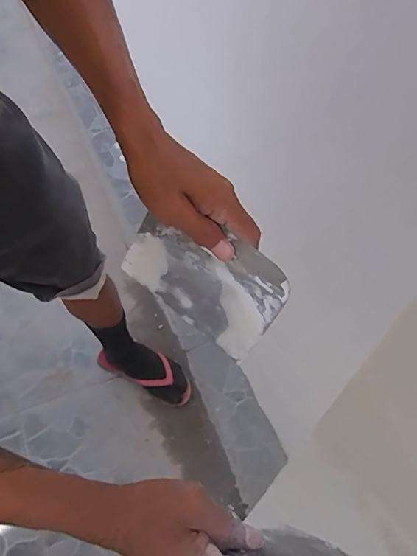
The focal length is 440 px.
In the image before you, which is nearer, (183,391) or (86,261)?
(86,261)

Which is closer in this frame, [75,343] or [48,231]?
[48,231]

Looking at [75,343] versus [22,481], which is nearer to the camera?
[22,481]

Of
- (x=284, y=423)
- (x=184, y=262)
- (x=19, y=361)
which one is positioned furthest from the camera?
(x=19, y=361)

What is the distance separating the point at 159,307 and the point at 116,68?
0.855m

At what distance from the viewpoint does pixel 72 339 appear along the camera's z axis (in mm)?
1118

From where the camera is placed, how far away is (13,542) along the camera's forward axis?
0.833 m

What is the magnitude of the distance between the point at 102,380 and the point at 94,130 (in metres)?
0.898

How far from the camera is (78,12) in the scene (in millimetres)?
352

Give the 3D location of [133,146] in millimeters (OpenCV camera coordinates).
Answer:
(-58, -103, 346)

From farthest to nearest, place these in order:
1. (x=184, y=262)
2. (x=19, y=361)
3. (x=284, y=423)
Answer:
1. (x=19, y=361)
2. (x=284, y=423)
3. (x=184, y=262)

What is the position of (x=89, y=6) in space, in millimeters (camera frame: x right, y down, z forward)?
(-95, -216, 353)

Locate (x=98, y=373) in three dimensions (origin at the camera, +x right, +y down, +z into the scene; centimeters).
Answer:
(-26.9, 23.3, 108.3)

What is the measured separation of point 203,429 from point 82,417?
28.6cm

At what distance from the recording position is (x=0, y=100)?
0.543m

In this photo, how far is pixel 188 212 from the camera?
346 mm

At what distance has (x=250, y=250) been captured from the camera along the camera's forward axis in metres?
0.358

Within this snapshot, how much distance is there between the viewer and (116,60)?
0.355 m

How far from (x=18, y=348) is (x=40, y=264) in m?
0.583

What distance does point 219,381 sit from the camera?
1.065 meters

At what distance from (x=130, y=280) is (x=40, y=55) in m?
1.070

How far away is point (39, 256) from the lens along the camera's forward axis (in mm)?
628

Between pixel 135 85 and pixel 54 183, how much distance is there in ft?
0.876
